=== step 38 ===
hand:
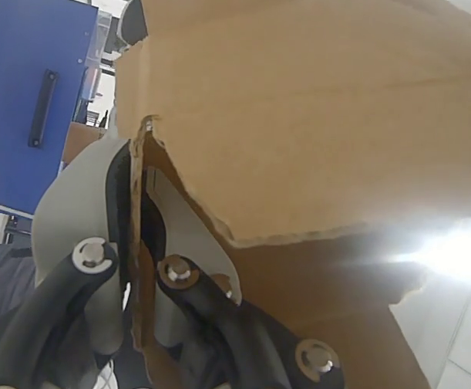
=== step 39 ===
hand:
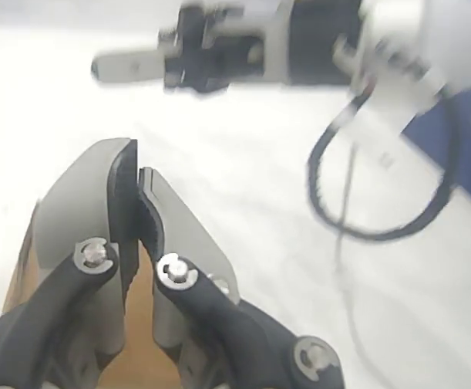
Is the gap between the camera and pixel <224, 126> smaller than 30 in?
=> Yes.
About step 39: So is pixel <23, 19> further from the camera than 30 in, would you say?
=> Yes.
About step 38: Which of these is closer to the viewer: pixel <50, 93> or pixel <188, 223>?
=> It's pixel <188, 223>.
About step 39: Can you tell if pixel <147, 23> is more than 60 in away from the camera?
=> Yes.
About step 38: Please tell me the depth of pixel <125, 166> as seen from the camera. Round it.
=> Pixel <125, 166> sits about 5 in away.
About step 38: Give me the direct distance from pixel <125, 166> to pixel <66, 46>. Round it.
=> Approximately 23 in.
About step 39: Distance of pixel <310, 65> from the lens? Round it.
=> Maybe 8 in.
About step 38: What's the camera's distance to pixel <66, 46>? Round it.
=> About 23 in.
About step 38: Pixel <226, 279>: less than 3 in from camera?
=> No.
